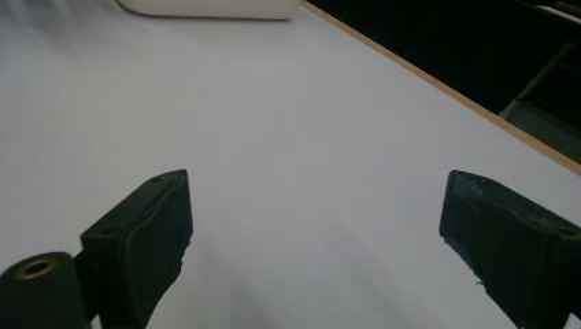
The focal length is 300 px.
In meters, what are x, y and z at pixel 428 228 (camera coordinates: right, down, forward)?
(0.094, 0.043, 0.201)

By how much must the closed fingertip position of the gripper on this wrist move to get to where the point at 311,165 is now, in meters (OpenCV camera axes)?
(0.007, -0.006, 0.105)

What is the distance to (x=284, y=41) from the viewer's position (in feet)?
1.238

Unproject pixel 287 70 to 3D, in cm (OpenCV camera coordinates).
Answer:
(-0.3, -10.0, 31.9)

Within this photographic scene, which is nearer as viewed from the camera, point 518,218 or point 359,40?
point 518,218

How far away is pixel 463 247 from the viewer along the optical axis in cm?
8.7

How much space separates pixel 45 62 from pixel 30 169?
0.115 meters

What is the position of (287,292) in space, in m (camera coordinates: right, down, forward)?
(-0.001, 0.062, 0.144)

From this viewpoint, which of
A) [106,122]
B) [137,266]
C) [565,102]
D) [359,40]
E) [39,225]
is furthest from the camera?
[565,102]

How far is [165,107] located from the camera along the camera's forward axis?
0.726 feet

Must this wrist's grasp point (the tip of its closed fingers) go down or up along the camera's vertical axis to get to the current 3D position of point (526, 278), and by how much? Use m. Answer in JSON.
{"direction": "down", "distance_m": 0.019}

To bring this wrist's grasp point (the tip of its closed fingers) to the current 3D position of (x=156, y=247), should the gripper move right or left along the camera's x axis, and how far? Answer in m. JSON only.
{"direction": "left", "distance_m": 0.041}

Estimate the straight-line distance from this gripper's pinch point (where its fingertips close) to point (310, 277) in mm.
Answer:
66

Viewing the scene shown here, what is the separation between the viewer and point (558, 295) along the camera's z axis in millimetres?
62

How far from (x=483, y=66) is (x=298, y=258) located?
1.621 meters

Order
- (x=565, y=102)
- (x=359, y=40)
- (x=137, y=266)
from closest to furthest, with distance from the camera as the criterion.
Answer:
(x=137, y=266) → (x=359, y=40) → (x=565, y=102)

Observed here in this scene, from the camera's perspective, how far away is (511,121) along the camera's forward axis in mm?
1438

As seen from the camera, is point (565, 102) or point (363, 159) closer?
point (363, 159)

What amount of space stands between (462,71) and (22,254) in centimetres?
171.6

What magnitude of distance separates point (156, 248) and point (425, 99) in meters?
0.366

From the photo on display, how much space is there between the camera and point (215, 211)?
16.7cm

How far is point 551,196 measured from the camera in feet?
0.897

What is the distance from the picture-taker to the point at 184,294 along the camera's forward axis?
13.1 centimetres

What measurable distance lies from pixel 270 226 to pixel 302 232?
19mm

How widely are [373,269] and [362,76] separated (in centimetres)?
26.1

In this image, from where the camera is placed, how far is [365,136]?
26.5 centimetres

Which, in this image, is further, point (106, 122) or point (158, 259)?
point (106, 122)
